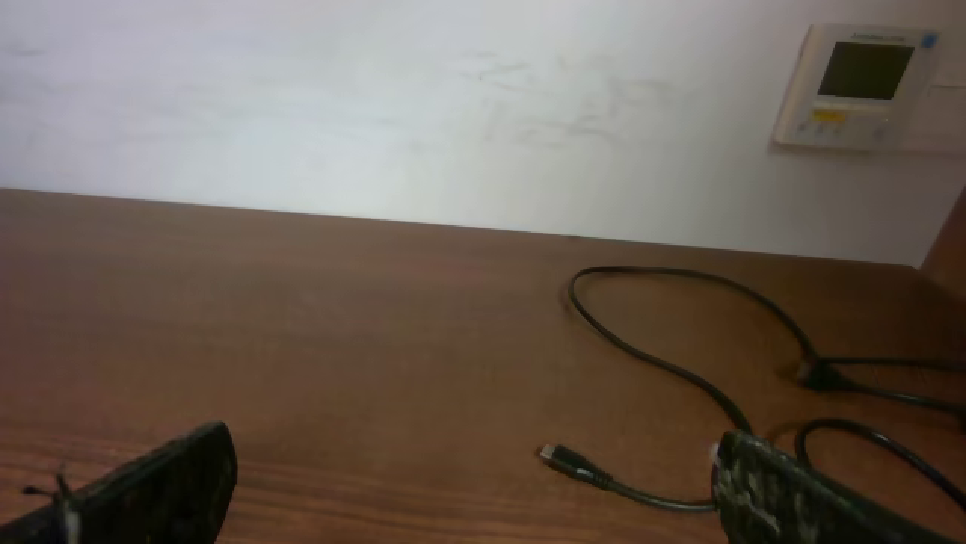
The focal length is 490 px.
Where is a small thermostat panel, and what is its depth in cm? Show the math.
Position in the image: (855, 83)
Endpoints: (792, 82), (921, 92)
Apparent span = sqrt((921 - 792)**2 + (92 - 82)**2) = 129 px
Actual span ~ 13.7 cm
Depth = focal length * actual span / apparent span = 490 * 13.7 / 129 = 52.0 cm
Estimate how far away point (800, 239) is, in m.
0.63
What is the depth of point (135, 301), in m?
0.44
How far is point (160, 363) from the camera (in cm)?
37.0
